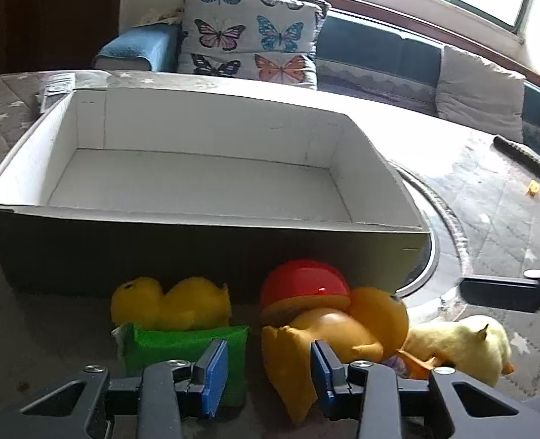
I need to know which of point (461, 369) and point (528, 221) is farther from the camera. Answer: point (528, 221)
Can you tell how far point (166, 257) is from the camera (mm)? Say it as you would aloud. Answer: two hundred eight millimetres
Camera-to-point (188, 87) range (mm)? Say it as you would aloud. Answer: five hundred forty-eight millimetres
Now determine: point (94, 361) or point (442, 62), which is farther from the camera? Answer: point (442, 62)
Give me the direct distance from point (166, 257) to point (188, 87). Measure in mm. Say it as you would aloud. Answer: four hundred fourteen millimetres
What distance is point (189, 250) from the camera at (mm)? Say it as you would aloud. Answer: two hundred seven millimetres
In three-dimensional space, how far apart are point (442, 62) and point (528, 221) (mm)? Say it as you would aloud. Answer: one thousand seven hundred sixteen millimetres
